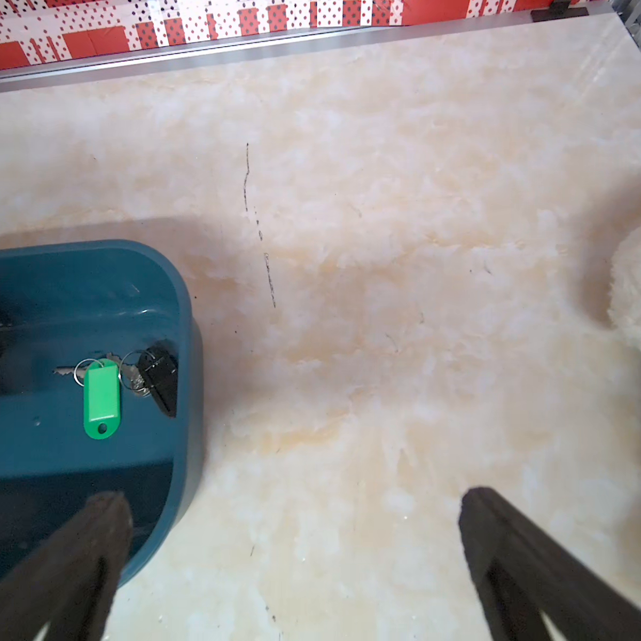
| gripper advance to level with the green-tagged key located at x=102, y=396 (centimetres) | 12.6 |
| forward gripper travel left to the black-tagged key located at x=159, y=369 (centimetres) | 13.7 |
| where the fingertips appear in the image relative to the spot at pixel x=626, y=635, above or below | above |
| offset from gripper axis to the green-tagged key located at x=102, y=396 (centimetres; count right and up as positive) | (-12.6, -6.3) |
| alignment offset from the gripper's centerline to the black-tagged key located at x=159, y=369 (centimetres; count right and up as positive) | (-8.9, -5.0) |
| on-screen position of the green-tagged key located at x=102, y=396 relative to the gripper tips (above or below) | above |
